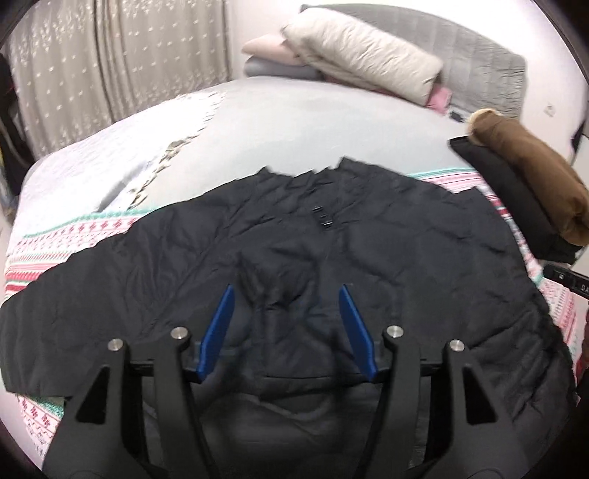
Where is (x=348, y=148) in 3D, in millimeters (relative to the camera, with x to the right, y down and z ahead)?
(127, -182, 440)

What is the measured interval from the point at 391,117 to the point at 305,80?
2.314 ft

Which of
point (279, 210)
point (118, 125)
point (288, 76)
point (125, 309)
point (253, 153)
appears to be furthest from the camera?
point (288, 76)

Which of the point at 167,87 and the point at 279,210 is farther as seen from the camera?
the point at 167,87

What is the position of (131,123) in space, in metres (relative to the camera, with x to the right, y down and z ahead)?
(-0.634, -0.459, 0.687)

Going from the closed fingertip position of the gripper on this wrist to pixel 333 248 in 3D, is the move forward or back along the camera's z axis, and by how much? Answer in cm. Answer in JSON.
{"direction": "forward", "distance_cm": 7.1}

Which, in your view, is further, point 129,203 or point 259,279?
point 129,203

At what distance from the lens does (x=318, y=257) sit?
19.6 centimetres

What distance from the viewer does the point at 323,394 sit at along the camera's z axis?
130 mm

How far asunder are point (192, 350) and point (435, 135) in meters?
0.820

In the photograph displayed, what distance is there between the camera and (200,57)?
62.68 inches

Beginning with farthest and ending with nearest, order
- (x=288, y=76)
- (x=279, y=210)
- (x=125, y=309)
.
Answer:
(x=288, y=76), (x=279, y=210), (x=125, y=309)

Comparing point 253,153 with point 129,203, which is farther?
point 253,153

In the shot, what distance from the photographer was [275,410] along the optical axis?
0.122m

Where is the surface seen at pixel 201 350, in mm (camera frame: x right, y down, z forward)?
(-29, 39, 67)

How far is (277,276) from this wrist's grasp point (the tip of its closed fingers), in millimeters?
47

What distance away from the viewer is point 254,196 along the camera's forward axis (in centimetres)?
27.8

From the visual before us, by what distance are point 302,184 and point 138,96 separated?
201.1 cm

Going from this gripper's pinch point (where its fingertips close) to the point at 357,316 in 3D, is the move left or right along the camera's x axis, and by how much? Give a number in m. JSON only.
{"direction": "right", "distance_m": 0.029}

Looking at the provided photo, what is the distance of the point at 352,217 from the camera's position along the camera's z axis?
23.4cm

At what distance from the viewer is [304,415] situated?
0.393ft

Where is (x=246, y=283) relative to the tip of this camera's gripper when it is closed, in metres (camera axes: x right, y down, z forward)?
(-0.033, 0.004, 0.051)

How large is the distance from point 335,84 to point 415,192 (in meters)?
1.081

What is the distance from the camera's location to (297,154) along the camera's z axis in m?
0.410

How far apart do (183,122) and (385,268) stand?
27.45 inches

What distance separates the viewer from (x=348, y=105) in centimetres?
71.6

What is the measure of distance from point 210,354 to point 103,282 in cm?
18.4
